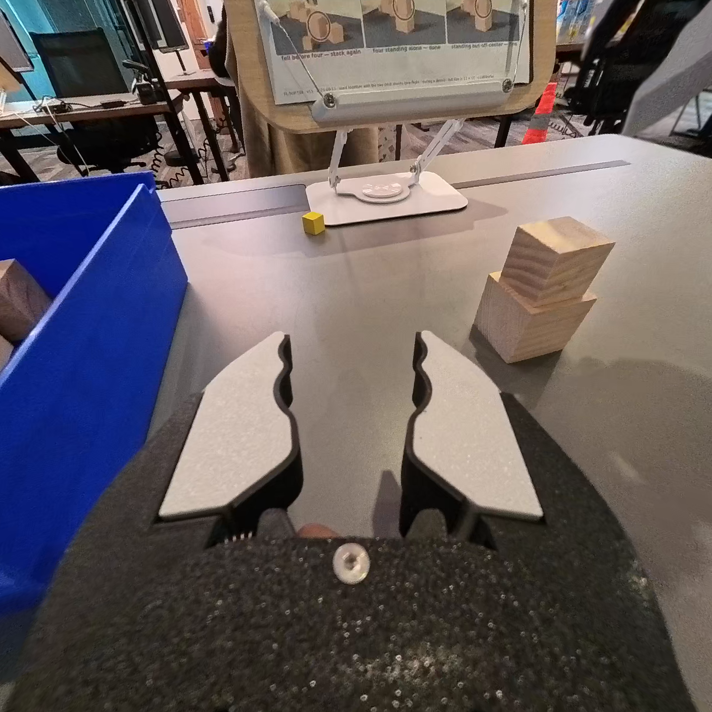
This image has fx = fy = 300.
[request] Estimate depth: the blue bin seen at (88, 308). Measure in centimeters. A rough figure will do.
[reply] About 15 centimeters.
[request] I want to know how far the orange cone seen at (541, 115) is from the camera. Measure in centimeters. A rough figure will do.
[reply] Roughly 143 centimeters from the viewpoint.
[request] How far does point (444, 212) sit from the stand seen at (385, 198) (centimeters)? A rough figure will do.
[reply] Around 9 centimeters, point to point.
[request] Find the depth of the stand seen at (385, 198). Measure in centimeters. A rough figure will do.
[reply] The stand seen at (385, 198) sits about 44 centimeters away.
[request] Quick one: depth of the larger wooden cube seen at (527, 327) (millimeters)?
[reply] Estimated at 202 millimeters.
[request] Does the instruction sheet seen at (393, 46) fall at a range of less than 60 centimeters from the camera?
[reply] yes
